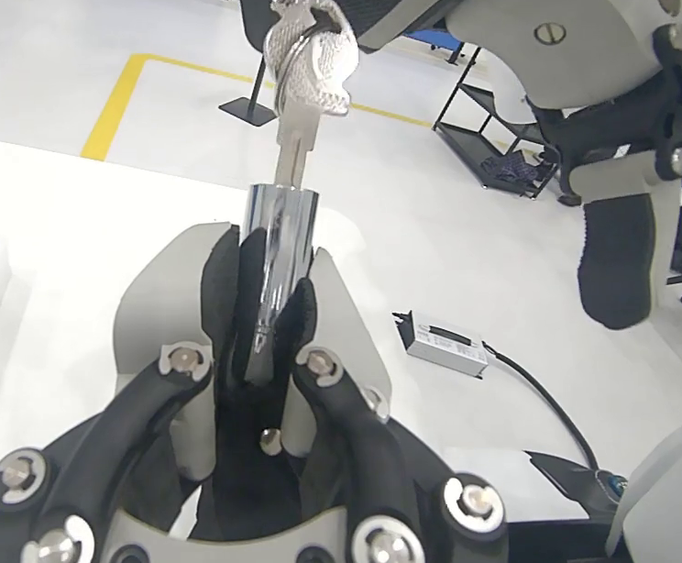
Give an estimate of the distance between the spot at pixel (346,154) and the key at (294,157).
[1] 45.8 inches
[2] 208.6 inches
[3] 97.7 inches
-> 3
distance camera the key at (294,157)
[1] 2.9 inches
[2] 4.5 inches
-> 2
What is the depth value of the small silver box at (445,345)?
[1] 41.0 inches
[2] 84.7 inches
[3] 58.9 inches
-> 3
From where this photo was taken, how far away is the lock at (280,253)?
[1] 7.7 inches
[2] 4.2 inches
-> 2
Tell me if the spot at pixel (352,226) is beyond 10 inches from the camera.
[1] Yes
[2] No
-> 1
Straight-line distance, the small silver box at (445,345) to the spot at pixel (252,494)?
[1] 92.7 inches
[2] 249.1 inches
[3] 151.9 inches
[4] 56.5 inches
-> 4
